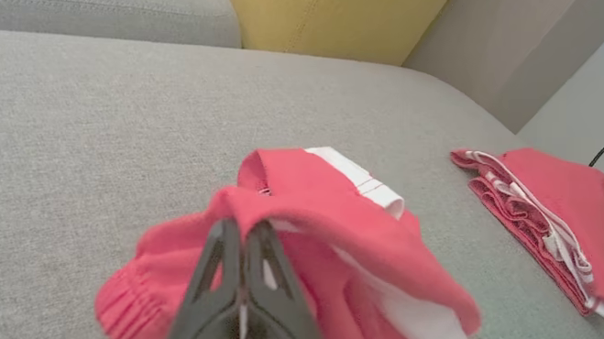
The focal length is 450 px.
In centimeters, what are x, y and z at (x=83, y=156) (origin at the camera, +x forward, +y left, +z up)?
(26.2, 13.4, 0.9)

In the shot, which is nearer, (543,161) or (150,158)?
(150,158)

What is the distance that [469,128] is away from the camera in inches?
23.70

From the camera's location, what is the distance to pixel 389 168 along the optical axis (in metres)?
0.414

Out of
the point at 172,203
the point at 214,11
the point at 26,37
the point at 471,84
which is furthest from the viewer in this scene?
the point at 471,84

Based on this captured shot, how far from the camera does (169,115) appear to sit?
329mm

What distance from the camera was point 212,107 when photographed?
36.3cm

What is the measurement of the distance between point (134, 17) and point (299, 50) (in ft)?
0.844

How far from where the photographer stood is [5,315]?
17.8 cm

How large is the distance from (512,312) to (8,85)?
40.6 centimetres

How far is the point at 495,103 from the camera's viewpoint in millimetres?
823

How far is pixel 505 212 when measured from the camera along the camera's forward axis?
44.5 centimetres

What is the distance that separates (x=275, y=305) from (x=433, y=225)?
1.061 ft

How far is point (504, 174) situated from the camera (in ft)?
1.514

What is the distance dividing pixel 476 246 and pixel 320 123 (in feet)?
0.557

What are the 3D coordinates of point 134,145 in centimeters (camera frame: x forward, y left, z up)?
(28.8, 11.1, 1.7)

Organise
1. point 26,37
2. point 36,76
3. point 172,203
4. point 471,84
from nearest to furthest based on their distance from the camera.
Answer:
point 172,203 < point 36,76 < point 26,37 < point 471,84

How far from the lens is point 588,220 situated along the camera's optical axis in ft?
1.530

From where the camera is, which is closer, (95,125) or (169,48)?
(95,125)

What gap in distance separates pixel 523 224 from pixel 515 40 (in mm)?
434

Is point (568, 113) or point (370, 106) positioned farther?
point (568, 113)

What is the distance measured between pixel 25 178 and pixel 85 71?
5.15 inches

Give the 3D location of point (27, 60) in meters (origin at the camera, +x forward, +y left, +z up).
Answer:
(0.315, 0.206, 0.084)
